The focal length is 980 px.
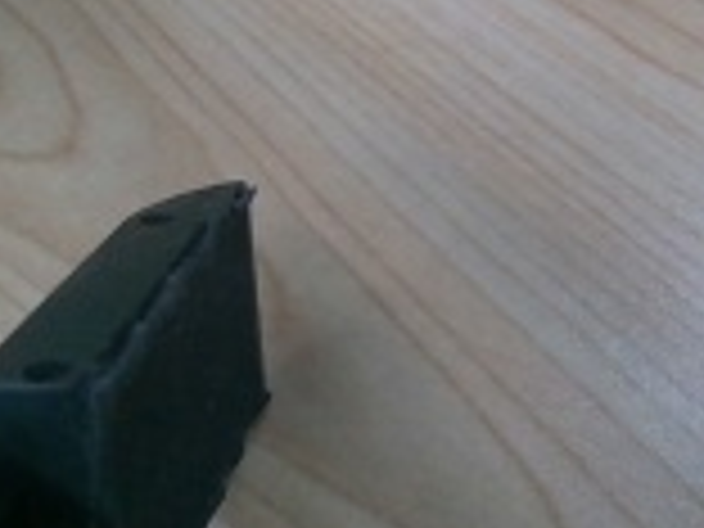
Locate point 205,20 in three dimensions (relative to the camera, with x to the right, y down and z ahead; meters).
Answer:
(-0.019, -0.032, 0.129)

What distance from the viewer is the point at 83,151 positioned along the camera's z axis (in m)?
0.12

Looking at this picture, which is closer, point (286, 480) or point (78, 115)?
point (286, 480)

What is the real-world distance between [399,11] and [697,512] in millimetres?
71

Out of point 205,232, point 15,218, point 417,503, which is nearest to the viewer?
point 205,232

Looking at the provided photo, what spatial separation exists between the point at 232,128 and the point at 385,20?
0.02m

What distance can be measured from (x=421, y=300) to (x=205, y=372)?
38 mm

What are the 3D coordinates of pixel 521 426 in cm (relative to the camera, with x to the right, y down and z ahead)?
(1.8, 1.7, 10.2)

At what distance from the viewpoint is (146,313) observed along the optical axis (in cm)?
6.8

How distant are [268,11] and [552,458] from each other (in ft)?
0.22

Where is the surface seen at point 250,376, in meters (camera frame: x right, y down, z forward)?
(-0.008, 0.010, 0.089)

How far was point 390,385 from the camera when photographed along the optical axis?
0.11 metres

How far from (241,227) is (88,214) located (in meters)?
0.04

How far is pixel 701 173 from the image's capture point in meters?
0.11

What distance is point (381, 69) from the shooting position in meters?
0.12

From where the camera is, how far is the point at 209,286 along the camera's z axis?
3.05 inches

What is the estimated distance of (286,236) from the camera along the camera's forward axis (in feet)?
0.38

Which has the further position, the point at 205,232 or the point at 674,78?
the point at 674,78

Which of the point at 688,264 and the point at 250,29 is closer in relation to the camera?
the point at 688,264

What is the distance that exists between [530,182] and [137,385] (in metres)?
0.06

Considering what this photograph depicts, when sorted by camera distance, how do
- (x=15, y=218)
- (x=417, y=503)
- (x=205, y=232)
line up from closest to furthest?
(x=205, y=232) → (x=417, y=503) → (x=15, y=218)

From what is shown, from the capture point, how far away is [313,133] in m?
0.12

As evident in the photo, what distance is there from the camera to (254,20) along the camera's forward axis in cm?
12.8
